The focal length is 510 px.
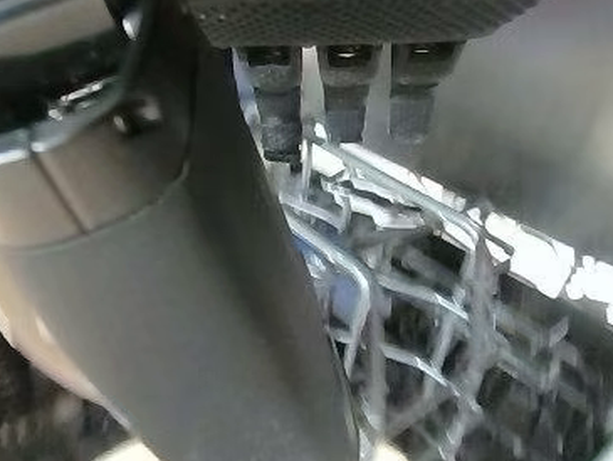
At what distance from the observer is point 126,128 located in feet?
0.163

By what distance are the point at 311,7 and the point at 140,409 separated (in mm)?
60

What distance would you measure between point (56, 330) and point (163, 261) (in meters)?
0.018

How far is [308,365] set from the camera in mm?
81

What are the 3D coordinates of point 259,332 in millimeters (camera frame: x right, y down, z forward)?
(-7, 14, 70)

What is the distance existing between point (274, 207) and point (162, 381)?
0.029 metres

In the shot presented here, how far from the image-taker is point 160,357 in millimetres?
66

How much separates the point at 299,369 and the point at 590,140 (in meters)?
0.257

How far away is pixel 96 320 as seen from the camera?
0.061 m

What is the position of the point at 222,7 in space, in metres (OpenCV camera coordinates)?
(-0.010, -0.028, 0.064)

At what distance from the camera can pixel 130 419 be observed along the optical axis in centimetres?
7.4

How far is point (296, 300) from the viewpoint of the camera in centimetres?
7.6

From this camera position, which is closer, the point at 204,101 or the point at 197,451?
the point at 204,101

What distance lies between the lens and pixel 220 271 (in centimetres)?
6.2

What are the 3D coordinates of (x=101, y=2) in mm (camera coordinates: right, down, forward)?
(-19, -22, 49)

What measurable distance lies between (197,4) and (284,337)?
0.046 meters

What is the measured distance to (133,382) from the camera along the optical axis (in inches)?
2.68

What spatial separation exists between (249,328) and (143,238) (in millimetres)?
21

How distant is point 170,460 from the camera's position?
0.083m

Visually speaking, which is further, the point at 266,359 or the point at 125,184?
the point at 266,359

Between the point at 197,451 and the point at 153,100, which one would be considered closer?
the point at 153,100
